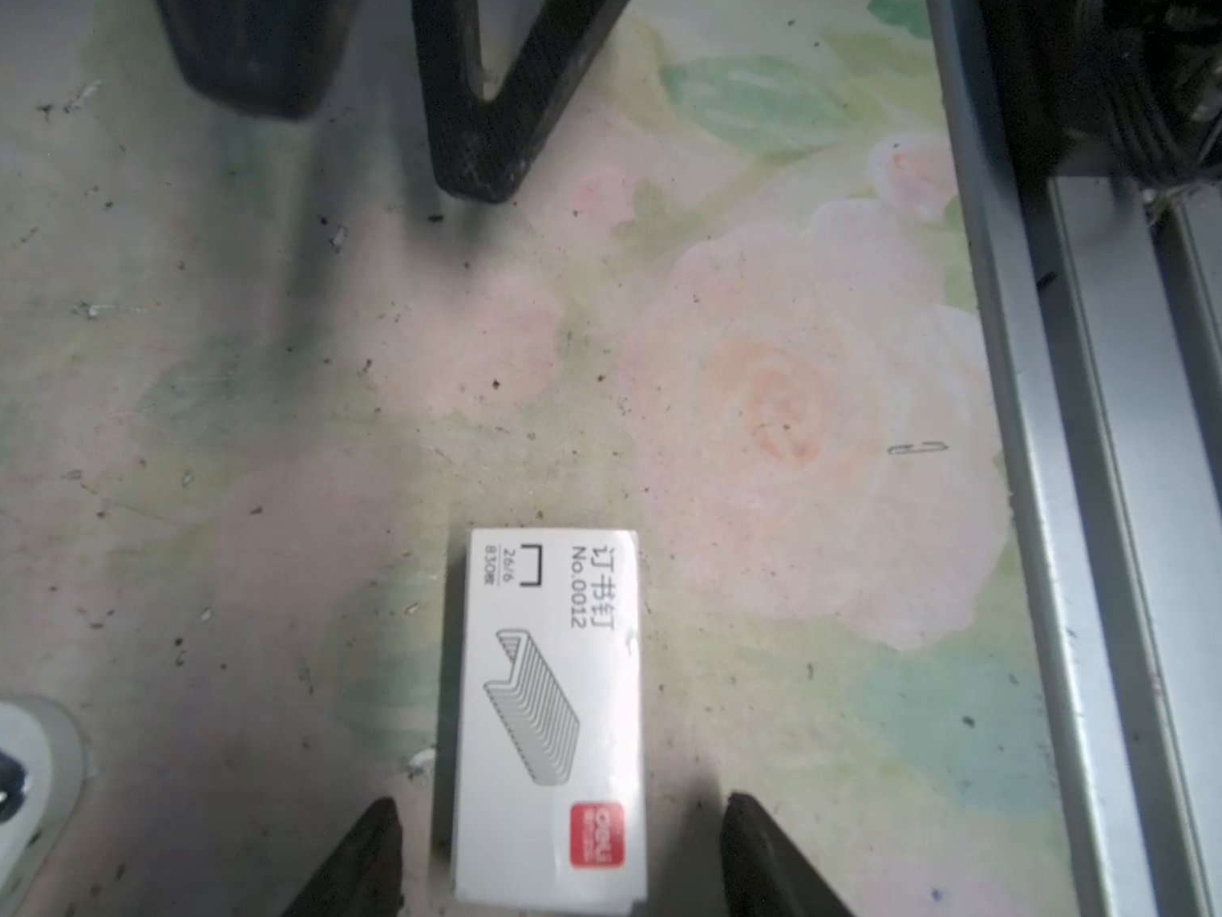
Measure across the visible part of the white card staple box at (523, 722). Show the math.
Actual span ≈ 3.0 cm
Endpoints: (459, 722), (640, 722)
Span in the image = 640 - 459 = 181 px
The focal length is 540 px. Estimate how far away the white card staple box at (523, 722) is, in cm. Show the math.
Distance = focal length × actual span / span in the image = 540 × 3.0 / 181 = 9.0 cm
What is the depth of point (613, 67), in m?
0.141
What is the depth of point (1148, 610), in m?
0.110
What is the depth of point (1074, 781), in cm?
10.3
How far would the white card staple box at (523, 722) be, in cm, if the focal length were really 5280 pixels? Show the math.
Distance = focal length × actual span / span in the image = 5280 × 3.0 / 181 = 87.5 cm
